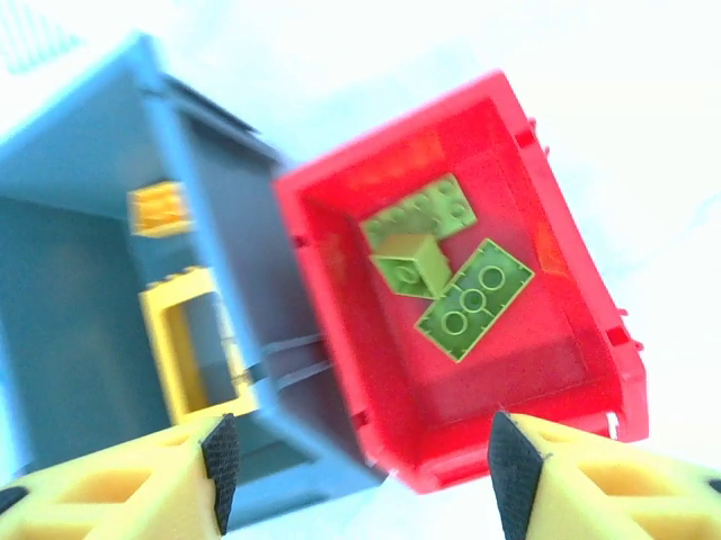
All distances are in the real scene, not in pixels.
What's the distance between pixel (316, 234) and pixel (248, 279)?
44 millimeters.

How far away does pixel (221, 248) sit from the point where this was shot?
189 millimeters.

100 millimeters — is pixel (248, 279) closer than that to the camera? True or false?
False.

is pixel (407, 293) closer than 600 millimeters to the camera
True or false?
True.

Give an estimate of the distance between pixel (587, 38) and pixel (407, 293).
179 millimeters.

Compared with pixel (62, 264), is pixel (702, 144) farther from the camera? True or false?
False.

